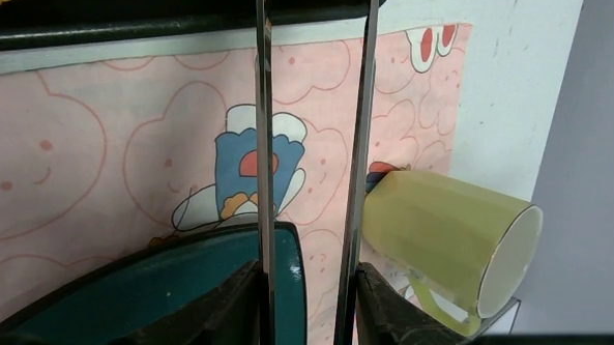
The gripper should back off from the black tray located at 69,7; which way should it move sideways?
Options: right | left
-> right
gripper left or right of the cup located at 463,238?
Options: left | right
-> left
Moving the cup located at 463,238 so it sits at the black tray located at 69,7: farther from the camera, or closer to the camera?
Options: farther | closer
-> closer
